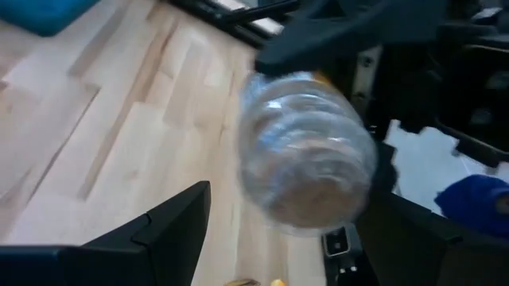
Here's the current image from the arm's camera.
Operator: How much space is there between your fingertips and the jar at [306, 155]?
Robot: 5.0 cm
